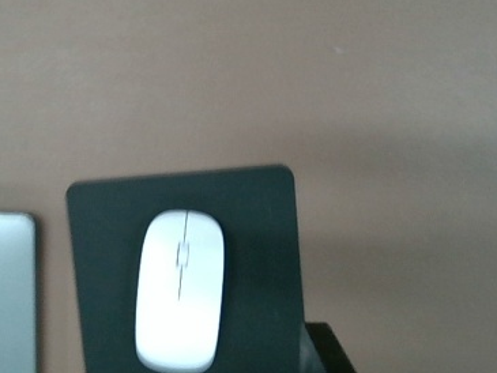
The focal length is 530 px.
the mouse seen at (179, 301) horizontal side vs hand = right
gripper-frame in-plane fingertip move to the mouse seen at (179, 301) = 1 centimeter right and 6 centimeters down
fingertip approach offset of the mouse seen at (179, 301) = 19 centimeters
